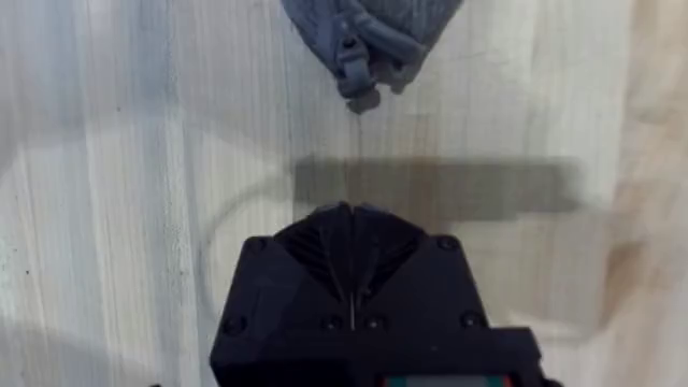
dist the surface at 400,76 to the surface at 273,219? Use inches.
4.0
Compute the norm of the vector from the surface at 17,339 to the surface at 123,367. Use inches.
2.7
Tell me the distance between the camera and the surface at 310,192. Use inches.
8.4
Determine whether the surface at 613,240 or the surface at 123,367 is closer to the camera.
surface at 613,240
Depth reading at the surface at 101,162? Use inches.
8.6
What's the distance from my viewpoint to the surface at 400,76? Use inches.
7.9
Looking at this photo, what's the depth of the surface at 17,339? Use inches.
9.4
What's the depth of the surface at 273,219 in this frame? Use inches.
8.5
